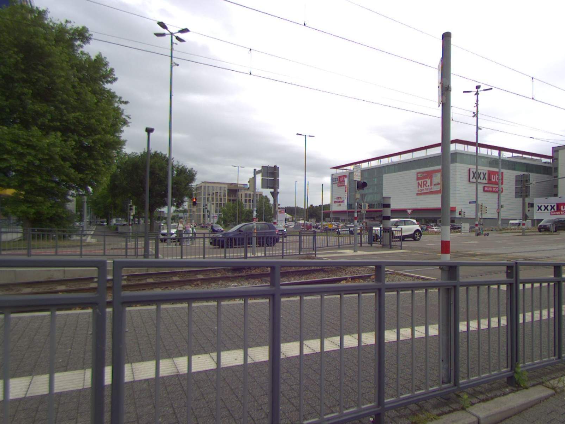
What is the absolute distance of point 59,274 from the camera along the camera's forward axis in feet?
30.7

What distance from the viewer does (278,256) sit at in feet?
40.8

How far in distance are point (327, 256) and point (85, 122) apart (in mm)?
22684

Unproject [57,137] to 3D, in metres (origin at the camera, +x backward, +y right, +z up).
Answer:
(-24.35, -15.13, 4.83)

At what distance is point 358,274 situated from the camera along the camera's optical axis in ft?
29.3

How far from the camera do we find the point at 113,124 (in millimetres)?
27768

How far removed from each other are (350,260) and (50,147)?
22280 millimetres

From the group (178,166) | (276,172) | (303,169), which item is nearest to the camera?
(276,172)

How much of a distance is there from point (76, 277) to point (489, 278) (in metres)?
10.0

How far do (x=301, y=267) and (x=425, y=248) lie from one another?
784 cm

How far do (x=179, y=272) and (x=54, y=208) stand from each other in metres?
21.8

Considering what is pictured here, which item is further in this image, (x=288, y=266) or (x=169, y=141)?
(x=169, y=141)

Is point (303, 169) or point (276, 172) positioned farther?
point (303, 169)

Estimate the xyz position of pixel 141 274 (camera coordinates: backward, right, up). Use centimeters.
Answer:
(-951, -376, -160)

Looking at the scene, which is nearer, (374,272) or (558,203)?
(374,272)

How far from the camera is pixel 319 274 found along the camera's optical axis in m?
9.56

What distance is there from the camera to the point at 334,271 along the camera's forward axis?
977cm

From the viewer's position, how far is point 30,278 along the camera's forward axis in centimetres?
841

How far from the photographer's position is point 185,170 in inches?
1907

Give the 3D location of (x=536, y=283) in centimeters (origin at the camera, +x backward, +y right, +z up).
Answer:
(-701, 534, -144)

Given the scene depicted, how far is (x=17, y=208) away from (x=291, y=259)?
22.8m

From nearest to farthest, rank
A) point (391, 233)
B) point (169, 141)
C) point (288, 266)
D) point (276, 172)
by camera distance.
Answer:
point (288, 266) < point (391, 233) < point (169, 141) < point (276, 172)

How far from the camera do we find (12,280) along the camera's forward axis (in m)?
8.24
